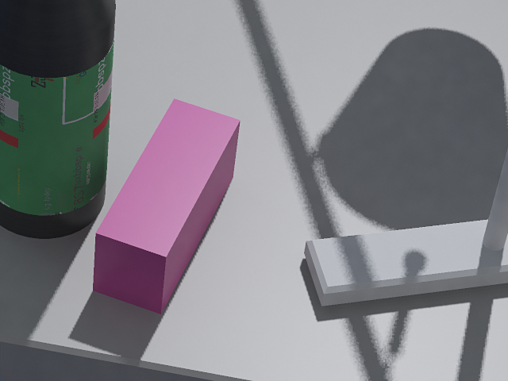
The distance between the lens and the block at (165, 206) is 79.6 cm.
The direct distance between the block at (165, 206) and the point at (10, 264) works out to 7.3 cm.
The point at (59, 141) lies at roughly 78.4 cm from the camera.
